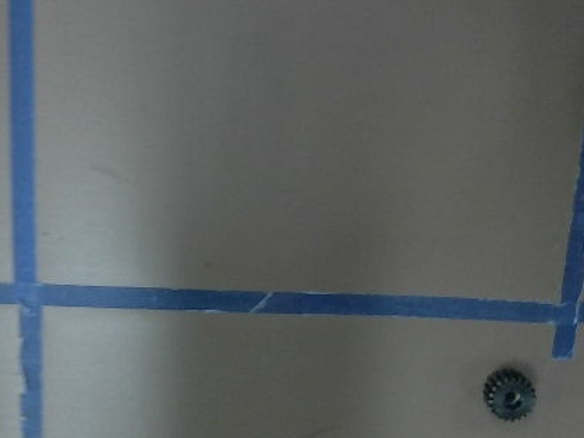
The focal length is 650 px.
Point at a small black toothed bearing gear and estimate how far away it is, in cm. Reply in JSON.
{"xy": [510, 396], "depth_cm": 30.0}
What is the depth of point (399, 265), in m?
0.29
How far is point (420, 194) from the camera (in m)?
0.28
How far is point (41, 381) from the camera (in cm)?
29.4
